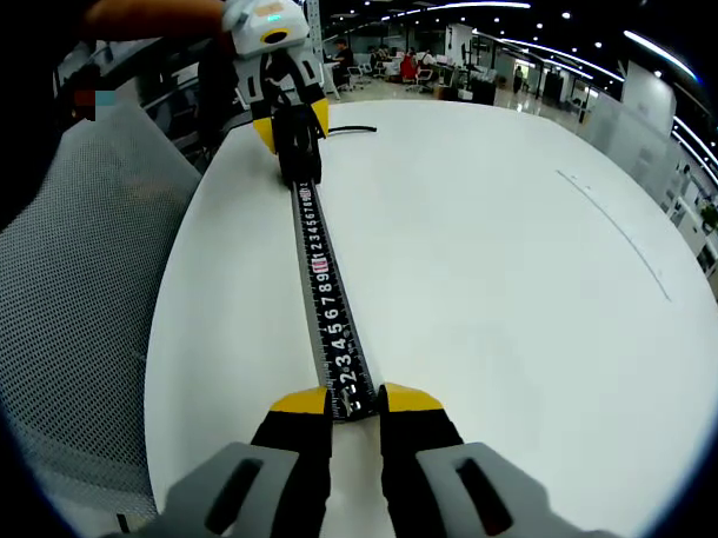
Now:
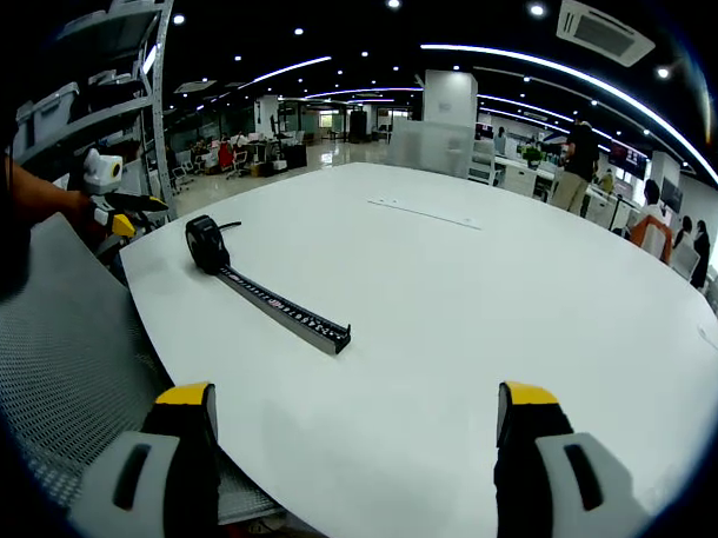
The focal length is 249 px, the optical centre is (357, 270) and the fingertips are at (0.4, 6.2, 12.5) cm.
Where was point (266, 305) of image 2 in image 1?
[306, 263]
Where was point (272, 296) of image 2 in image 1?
[327, 249]
